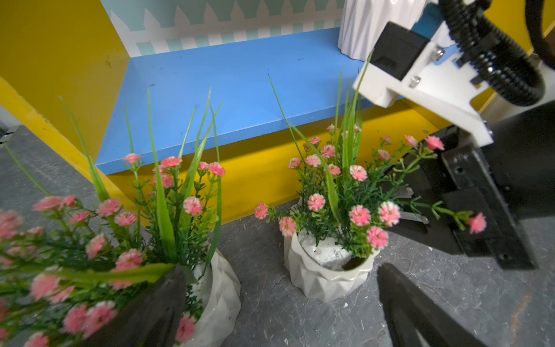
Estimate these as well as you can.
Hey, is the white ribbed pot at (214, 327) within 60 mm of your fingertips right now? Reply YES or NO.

NO

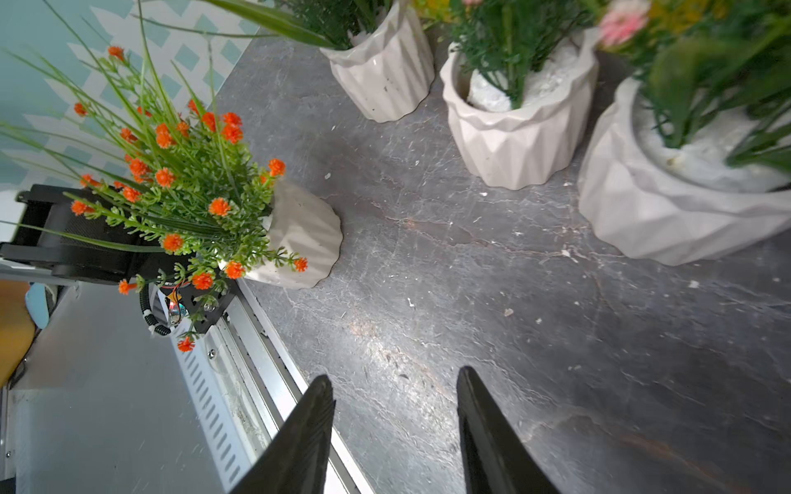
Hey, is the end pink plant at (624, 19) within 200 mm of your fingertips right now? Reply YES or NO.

YES

